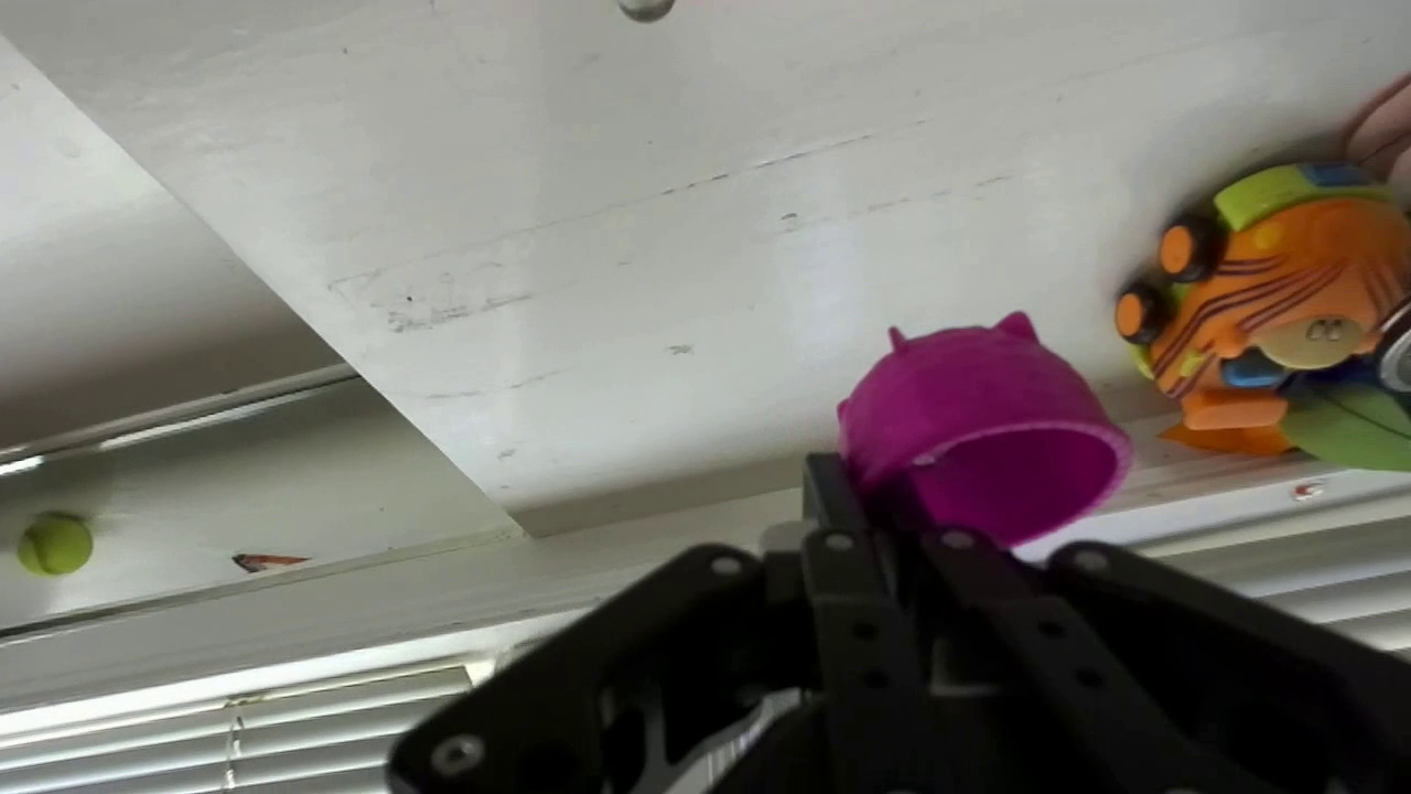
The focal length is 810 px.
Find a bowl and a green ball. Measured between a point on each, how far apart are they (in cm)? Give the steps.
Bowl: pixel (980, 386), depth ≈ 15.0 cm
Green ball: pixel (55, 543), depth ≈ 82.8 cm
Gap across the image ≈ 73.4 cm
Depth gap = 82.8 − 15.0 = 67.8 cm
Total distance = √(gap across the image² + depth gap²) = √(73.4² + 67.8²) = 99.9 cm
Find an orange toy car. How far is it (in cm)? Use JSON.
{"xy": [1301, 286], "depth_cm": 33.1}
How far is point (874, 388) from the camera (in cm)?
16.7
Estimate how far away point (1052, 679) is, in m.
0.088
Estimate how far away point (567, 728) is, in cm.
8.8
